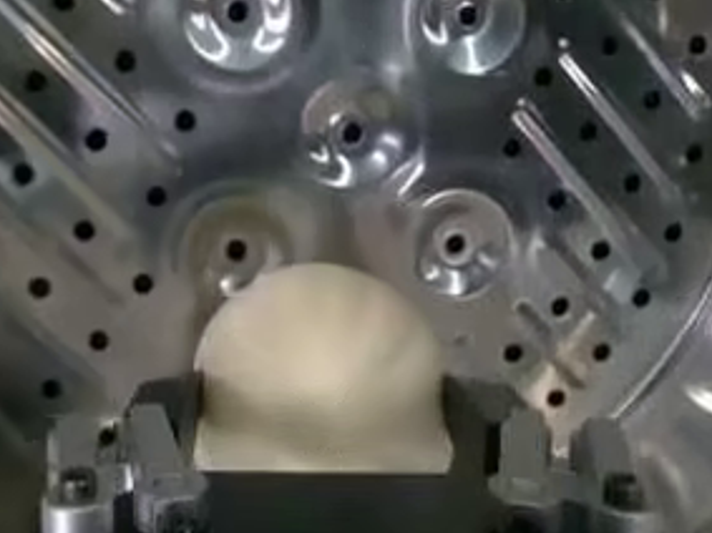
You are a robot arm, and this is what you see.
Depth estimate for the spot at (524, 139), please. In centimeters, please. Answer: 26.7 cm
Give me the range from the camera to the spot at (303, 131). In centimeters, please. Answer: 25.0 cm
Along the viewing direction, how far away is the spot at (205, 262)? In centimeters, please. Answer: 25.5 cm
